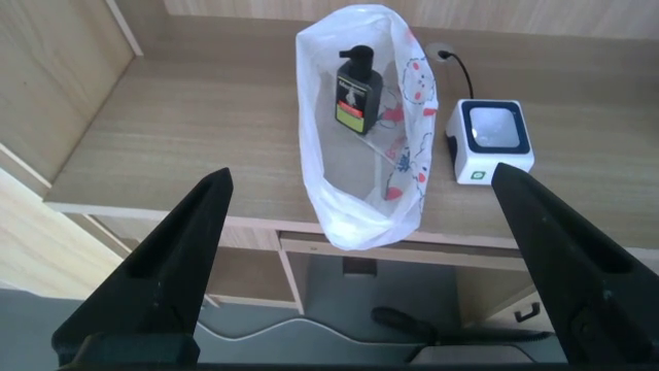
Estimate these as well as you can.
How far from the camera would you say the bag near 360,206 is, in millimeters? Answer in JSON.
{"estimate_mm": 352}
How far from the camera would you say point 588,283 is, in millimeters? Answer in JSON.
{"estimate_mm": 80}
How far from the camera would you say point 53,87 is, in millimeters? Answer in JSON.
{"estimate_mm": 465}
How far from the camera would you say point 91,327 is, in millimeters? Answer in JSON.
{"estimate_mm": 70}
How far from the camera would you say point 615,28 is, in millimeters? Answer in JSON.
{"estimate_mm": 650}
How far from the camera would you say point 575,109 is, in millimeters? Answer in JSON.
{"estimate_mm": 560}
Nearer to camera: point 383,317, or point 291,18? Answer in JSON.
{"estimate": "point 291,18"}
